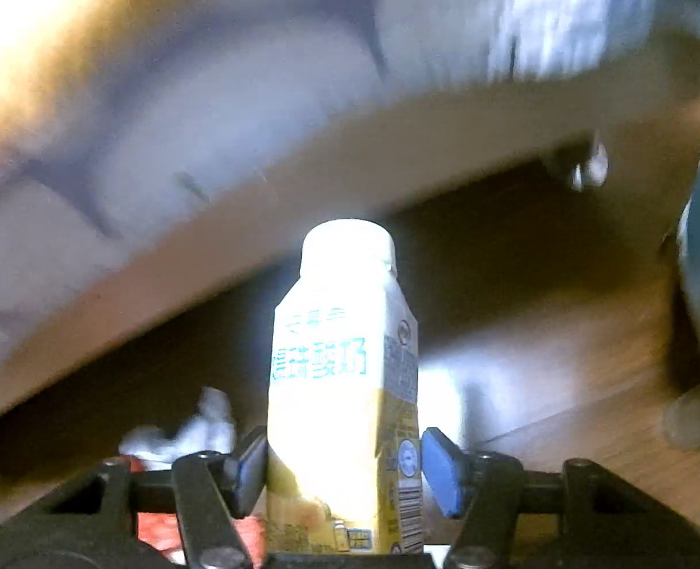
depth from camera for the spot at pixel (365, 487)
Answer in centimeters.
10.3 cm

Now determine: the spot at pixel (588, 255) or the spot at pixel (327, 417), which is farther from the camera?
The spot at pixel (588, 255)

Which one's further back, the spot at pixel (303, 340) or the spot at pixel (602, 262)?
The spot at pixel (602, 262)

how far the spot at pixel (327, 417) from the spot at pixel (602, 262)
Answer in centimeters.
51.1 cm

How far are the spot at pixel (365, 487) and the spot at pixel (588, 255) from each other? Answer in centimeters.
51.6 cm

The spot at pixel (555, 345) — depth? Answer in centimeters.
47.9 cm

Determine whether the spot at pixel (131, 545) is located at a distance greater than 3 cm from the camera. (Y/N)
Y

How far do you reckon the spot at pixel (303, 340) is from the spot at pixel (131, 545)? Answer in centimeters.
8.7 cm

